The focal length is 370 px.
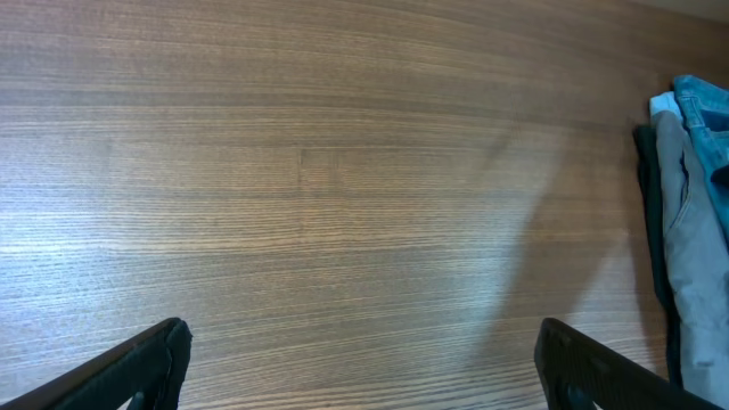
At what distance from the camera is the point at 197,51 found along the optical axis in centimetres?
35.6

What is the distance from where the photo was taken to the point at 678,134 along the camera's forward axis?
49.0 cm

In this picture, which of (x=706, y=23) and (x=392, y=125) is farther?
(x=706, y=23)

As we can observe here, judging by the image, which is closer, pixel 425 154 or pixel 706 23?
pixel 425 154

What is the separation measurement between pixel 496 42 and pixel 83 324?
0.530 m

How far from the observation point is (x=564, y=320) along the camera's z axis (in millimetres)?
411

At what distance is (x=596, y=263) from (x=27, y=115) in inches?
23.34

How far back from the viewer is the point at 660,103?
53.5 cm

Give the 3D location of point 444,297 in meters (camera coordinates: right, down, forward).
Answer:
(0.080, 0.093, 0.374)

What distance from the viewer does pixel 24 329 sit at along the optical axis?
10.52 inches

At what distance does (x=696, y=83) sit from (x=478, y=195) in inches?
17.08

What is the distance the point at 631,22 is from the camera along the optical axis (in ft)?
1.906

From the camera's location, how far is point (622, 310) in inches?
17.30

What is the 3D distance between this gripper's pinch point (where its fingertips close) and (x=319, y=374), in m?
0.255

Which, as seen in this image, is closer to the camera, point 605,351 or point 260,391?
point 605,351

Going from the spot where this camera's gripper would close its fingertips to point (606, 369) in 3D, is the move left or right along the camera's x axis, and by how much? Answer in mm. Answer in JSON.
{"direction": "right", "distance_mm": 46}

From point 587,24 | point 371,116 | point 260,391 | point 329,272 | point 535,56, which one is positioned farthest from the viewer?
point 587,24

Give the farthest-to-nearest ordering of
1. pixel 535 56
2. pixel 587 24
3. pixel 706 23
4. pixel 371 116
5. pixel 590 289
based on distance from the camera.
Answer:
pixel 706 23 > pixel 587 24 > pixel 535 56 > pixel 590 289 > pixel 371 116

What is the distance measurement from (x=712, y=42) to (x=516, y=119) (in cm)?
48.4

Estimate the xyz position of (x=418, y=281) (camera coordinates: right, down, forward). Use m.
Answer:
(0.053, 0.076, 0.369)

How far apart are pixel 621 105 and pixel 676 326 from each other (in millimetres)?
303

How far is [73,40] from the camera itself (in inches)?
12.76

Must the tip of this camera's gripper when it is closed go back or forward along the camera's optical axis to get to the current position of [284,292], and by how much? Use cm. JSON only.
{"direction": "forward", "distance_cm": 23.3}

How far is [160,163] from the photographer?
32.2 cm

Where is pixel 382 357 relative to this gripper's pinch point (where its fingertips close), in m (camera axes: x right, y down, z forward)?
(0.016, 0.106, 0.246)

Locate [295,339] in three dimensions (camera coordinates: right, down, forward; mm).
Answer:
(-61, 117, 322)

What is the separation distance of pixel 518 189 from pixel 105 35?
1.480 feet
